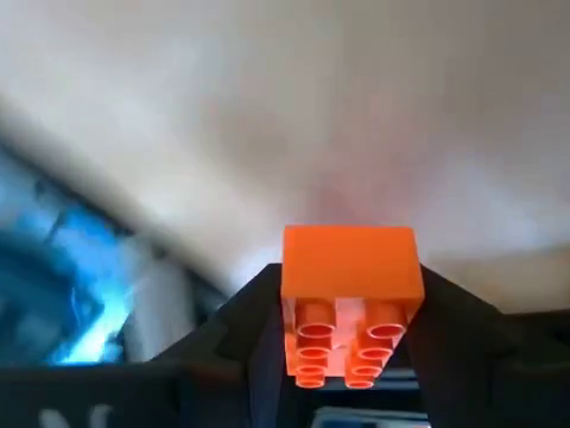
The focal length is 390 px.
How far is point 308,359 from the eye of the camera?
0.107 metres

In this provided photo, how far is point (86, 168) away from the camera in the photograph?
0.523ft

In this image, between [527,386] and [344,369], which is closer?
[527,386]

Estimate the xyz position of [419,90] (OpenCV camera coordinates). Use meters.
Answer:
(0.030, -0.028, 0.084)

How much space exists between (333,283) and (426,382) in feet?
0.097

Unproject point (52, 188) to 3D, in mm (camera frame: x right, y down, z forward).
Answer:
(-93, -10, 160)

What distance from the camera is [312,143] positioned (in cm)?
10.7

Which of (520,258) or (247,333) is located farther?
(520,258)

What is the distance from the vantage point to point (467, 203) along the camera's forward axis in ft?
0.344

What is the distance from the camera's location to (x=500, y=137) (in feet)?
0.277

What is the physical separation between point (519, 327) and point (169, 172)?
119 mm

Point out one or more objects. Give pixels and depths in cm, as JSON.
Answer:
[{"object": "orange-red brick", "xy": [352, 303], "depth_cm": 8.6}]

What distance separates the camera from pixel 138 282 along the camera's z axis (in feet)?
0.555

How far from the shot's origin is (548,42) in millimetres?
67

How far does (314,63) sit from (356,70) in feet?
0.033

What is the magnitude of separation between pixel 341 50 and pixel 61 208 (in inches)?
5.42

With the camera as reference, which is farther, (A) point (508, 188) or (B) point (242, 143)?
(B) point (242, 143)

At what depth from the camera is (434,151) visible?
0.095m
